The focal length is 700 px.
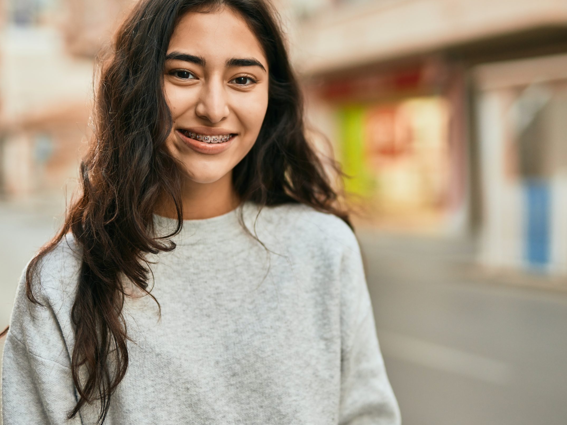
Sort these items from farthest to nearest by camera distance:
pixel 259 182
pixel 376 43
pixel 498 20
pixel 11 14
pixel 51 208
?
pixel 51 208 → pixel 11 14 → pixel 376 43 → pixel 498 20 → pixel 259 182

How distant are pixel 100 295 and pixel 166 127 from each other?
1.10 ft

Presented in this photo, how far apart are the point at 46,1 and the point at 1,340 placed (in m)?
19.2

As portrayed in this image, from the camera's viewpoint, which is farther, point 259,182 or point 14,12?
point 14,12

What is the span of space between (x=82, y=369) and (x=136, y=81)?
538mm

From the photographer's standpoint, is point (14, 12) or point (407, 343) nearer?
point (407, 343)

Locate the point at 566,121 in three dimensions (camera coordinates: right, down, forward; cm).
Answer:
(522, -168, 1272)

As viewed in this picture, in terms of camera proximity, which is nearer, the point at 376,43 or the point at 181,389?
the point at 181,389

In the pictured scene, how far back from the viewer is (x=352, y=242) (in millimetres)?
1525

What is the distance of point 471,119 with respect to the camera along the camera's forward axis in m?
15.8

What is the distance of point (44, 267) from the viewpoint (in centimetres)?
129

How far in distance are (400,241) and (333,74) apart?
6.00 meters

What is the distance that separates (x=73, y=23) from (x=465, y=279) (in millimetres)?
18932

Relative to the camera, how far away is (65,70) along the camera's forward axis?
2685 cm

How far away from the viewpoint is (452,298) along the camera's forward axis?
855 centimetres

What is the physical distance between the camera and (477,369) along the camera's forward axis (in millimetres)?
5498

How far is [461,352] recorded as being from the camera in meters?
5.99

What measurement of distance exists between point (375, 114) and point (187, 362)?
18.0 m

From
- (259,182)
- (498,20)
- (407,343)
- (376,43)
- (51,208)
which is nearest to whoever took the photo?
(259,182)

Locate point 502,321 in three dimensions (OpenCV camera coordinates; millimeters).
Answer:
(2259, 1122, 7156)

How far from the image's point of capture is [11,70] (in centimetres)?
2323

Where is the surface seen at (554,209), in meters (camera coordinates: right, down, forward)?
(3.87, -0.05, 9.84)

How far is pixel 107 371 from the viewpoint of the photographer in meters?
1.27
